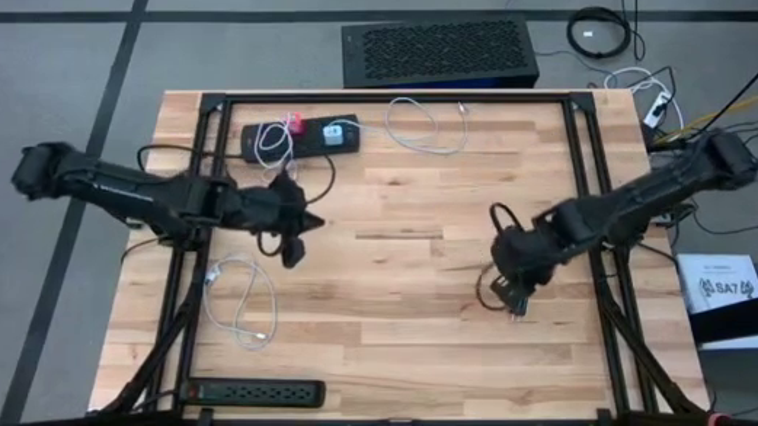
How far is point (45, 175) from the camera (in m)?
0.732
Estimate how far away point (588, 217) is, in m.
0.692
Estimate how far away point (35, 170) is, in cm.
72.3
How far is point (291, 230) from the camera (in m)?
0.842
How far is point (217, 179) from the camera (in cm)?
77.2
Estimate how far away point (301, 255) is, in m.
0.808
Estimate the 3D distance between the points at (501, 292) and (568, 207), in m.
0.198
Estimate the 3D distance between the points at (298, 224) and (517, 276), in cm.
40.7
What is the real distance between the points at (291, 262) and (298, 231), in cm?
6.2
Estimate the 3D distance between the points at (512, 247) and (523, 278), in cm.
13.4
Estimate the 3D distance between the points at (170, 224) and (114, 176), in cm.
19.1
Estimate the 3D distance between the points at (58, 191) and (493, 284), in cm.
72.5
